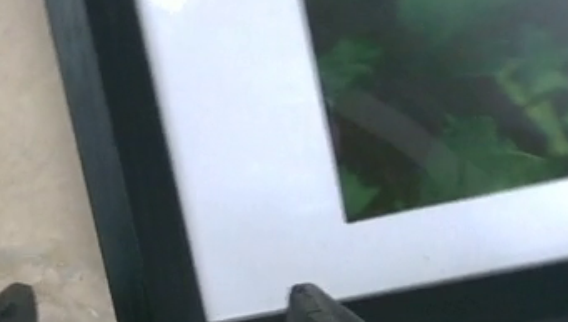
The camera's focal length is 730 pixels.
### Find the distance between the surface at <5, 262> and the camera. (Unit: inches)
8.8

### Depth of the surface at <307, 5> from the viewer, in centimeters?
21.6

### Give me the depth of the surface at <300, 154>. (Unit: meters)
0.217

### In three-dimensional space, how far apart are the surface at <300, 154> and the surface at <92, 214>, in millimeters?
64

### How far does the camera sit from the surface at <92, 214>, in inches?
8.2

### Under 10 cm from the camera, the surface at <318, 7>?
No

